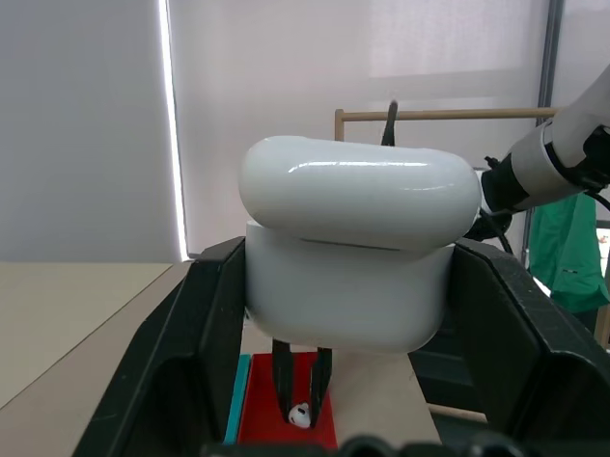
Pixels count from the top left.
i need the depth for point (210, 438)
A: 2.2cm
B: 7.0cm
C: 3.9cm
B

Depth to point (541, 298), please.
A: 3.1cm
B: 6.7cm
B

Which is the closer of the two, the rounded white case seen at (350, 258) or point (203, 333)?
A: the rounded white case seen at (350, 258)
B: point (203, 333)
B

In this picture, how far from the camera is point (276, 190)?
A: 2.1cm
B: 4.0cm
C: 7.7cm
C

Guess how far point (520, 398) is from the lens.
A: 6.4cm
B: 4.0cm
A

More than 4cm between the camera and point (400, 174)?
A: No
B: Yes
B

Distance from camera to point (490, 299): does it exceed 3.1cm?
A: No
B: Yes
B

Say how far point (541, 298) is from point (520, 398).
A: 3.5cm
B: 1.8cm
B

